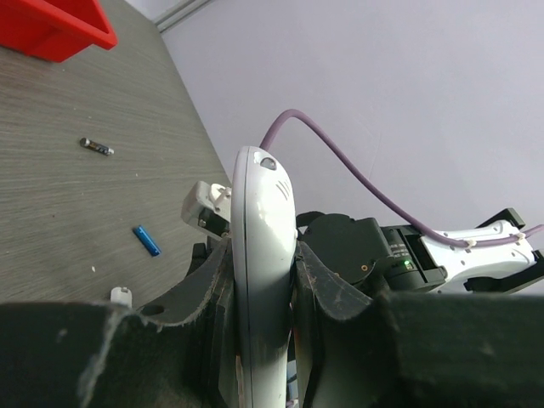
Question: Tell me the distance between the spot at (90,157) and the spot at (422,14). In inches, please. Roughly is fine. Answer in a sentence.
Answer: The spot at (90,157) and the spot at (422,14) sit about 30 in from each other.

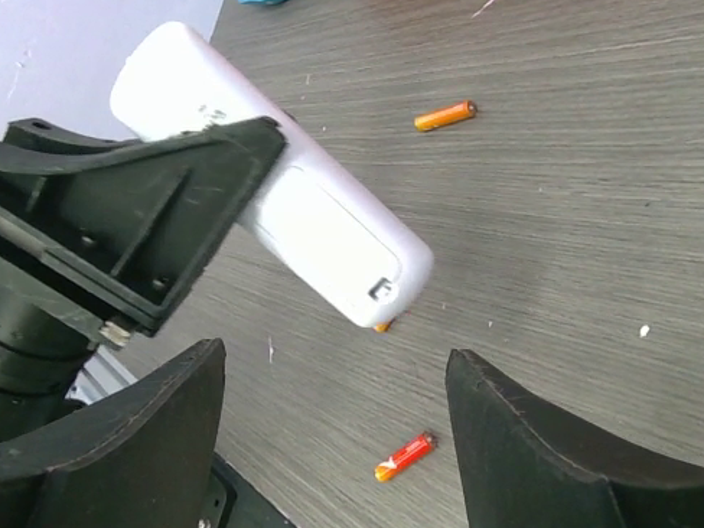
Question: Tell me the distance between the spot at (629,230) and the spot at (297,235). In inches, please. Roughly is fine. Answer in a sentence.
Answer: The spot at (629,230) and the spot at (297,235) sit about 6 in from each other.

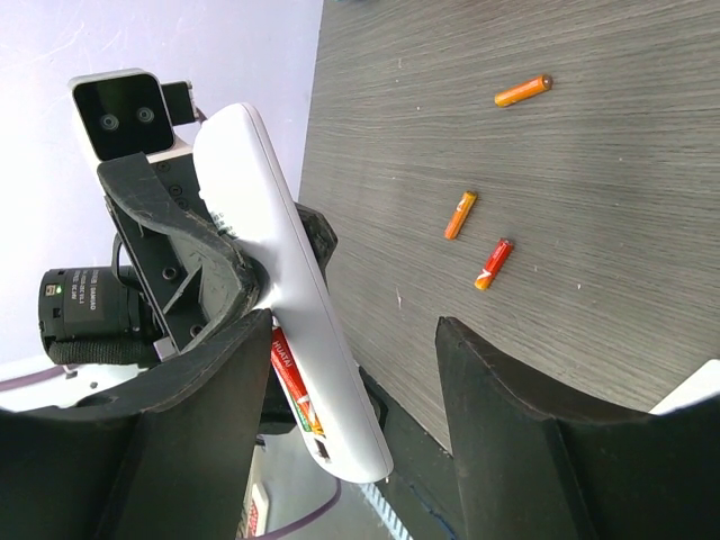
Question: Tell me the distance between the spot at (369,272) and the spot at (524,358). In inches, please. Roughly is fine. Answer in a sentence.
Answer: The spot at (369,272) and the spot at (524,358) sit about 9 in from each other.

